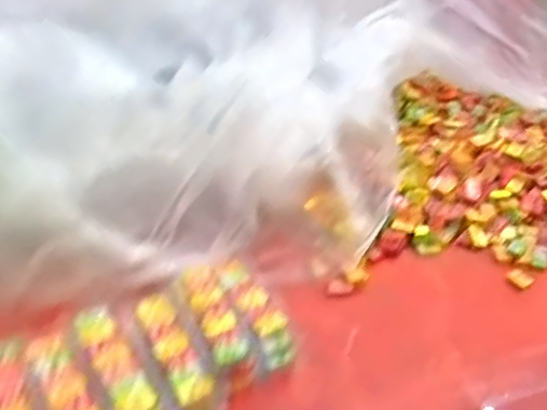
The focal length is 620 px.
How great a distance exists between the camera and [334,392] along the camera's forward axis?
1.685ft

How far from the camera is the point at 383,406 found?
1.652ft

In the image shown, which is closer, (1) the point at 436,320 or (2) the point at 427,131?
(1) the point at 436,320

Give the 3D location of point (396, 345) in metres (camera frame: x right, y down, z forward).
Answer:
(0.113, 0.128, 0.557)

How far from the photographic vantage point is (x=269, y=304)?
0.56 metres

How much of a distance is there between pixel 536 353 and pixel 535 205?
0.743 feet

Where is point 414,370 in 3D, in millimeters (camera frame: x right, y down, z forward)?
(124, 144, 532)

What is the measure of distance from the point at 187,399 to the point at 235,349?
0.05 meters

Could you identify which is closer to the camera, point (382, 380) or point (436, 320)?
point (382, 380)

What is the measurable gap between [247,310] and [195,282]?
6.0 centimetres

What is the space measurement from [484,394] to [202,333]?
24.1 centimetres

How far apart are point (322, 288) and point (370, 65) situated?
34.0cm

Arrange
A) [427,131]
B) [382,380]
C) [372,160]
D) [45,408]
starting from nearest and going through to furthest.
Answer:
[45,408]
[382,380]
[372,160]
[427,131]

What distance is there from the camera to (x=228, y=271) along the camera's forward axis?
596 mm

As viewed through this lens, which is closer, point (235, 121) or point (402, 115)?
point (235, 121)

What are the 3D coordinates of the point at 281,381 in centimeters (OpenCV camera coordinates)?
(0.8, 14.5, 52.0)

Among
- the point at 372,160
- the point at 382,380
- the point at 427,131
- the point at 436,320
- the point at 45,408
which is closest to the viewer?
the point at 45,408

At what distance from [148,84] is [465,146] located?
1.312ft

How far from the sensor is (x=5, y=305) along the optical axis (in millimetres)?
584

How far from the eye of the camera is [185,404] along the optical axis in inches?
18.79

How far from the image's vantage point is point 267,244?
62.7cm

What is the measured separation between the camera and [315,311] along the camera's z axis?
0.58m

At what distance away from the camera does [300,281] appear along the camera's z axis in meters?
0.62
